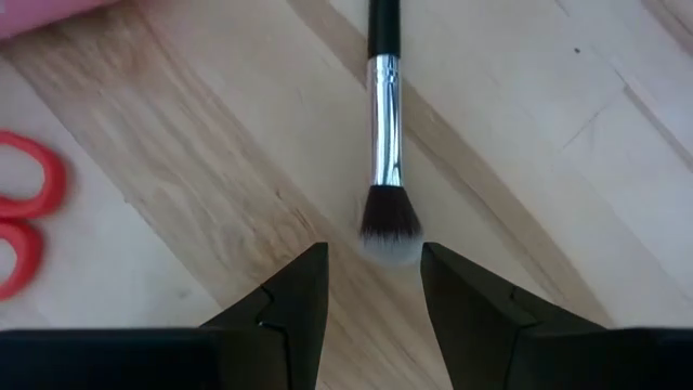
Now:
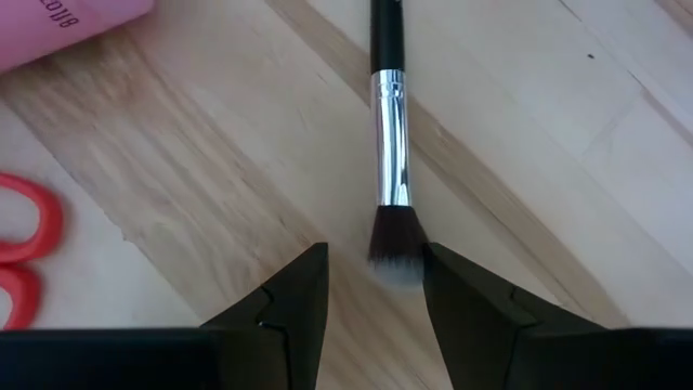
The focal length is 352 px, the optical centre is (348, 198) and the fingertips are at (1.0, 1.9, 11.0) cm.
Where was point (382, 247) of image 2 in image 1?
[373, 223]
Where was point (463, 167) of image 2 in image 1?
[454, 152]
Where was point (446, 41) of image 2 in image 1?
[442, 31]
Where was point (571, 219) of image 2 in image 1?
[555, 209]
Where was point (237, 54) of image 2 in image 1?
[241, 31]
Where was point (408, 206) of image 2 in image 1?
[400, 186]
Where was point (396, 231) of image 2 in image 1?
[388, 210]
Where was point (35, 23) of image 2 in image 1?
out of view
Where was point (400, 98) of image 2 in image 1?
[394, 83]
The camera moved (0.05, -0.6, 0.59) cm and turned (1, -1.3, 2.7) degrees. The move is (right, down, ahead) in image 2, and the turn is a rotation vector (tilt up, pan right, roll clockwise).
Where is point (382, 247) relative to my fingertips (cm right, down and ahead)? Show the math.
In image 1: (373, 223)
Lens distortion: small
Without the rotation = (373, 223) rotated by (-1, 1.3, -2.7) degrees = (382, 228)
Disparity in y = 228 - 247 = -19 px
Pixels from centre = 228 - 198 = 30 px
Depth = (focal length * move down - pixels from centre * move ahead) / disparity = (352 * (-0.6) - 30 * 0.59) / (-19) = (-211.2 - 17.7) / (-19) = -228.9 / (-19) = 12.0 cm
Right of the camera = (x - centre x) * depth / focal length = (382 - 348) * 12.0 / 352 = 1.2 cm
Down from the camera = (y - centre y) * depth / focal length = (247 - 198) * 12.0 / 352 = 1.7 cm
Offset = (right, down, depth) - fingertips = (1.2, 1.7, 12.0) - (1.0, 1.9, 11.0) = (0.2, -0.2, 1.0) cm
Between the fingers? maybe
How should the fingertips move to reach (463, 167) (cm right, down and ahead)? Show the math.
In image 1: (454, 152)
Lens distortion: small
Without the rotation = (454, 152) rotated by (-1, 1.3, -2.7) degrees = (460, 153)
Disparity in y = 153 - 167 = -14 px
Pixels from centre = 153 - 198 = -45 px
Depth = (focal length * move down - pixels from centre * move ahead) / disparity = (352 * (-0.6) - (-45) * 0.59) / (-14) = (-211.2 - (-26.55)) / (-14) = -184.65 / (-14) = 13.2 cm
Right of the camera = (x - centre x) * depth / focal length = (463 - 348) * 13.2 / 352 = 4.3 cm
Down from the camera = (y - centre y) * depth / focal length = (167 - 198) * 13.2 / 352 = -1.2 cm
Offset = (right, down, depth) - fingertips = (4.3, -1.2, 13.2) - (1.0, 1.9, 11.0) = (3.3, -3.1, 2.2) cm
Between the fingers? no
